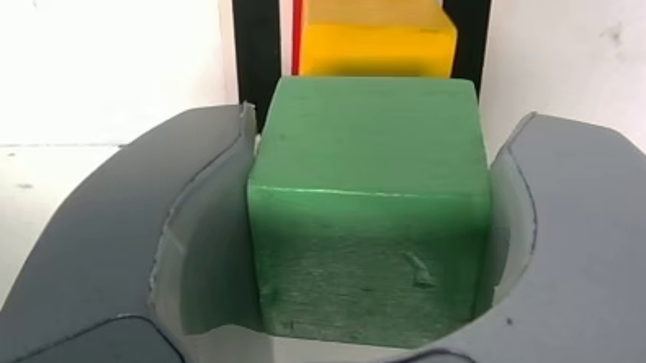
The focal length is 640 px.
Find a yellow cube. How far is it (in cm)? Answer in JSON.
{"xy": [355, 31], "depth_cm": 16.6}
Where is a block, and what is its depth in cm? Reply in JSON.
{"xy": [367, 192], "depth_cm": 10.1}
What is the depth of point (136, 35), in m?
0.254
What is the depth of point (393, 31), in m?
0.165
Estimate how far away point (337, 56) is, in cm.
16.8
